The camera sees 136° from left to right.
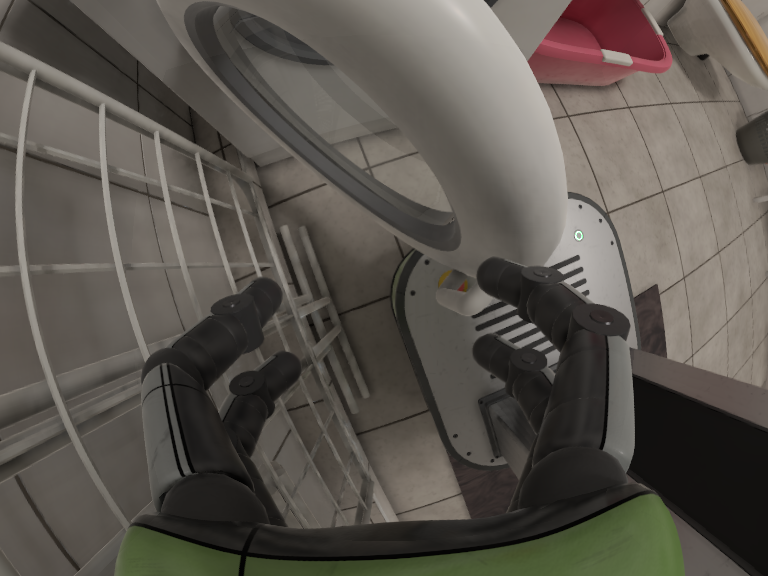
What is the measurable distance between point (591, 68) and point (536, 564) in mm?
1000

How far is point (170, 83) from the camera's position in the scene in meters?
0.302

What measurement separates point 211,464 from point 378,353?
71.9 cm

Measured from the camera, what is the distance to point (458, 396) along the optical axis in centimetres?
50.4

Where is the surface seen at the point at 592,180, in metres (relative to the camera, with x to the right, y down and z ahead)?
(0.589, -0.304, 0.744)

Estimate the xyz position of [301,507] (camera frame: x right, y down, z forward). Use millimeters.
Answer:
(-113, 301, 362)

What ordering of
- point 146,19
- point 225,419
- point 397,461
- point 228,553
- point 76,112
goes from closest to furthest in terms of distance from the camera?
point 228,553 < point 225,419 < point 146,19 < point 76,112 < point 397,461

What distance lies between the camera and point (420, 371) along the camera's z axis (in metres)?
0.502

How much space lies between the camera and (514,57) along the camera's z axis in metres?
0.076

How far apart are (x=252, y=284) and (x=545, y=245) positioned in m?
0.137

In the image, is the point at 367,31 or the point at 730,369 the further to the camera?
the point at 730,369

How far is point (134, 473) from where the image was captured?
216mm

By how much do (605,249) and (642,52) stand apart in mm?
768

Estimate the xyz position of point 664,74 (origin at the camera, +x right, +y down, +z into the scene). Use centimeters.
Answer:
(112.5, -85.6, 73.2)

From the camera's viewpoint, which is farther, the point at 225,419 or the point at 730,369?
the point at 730,369

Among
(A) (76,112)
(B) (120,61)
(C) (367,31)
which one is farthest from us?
(B) (120,61)

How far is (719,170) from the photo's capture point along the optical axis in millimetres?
753

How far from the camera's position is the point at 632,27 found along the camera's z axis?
1.822 ft

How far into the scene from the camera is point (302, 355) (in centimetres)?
64.7

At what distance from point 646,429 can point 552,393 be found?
35.1 cm

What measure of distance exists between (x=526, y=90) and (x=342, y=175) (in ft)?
1.077

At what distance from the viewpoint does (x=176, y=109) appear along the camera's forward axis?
546mm
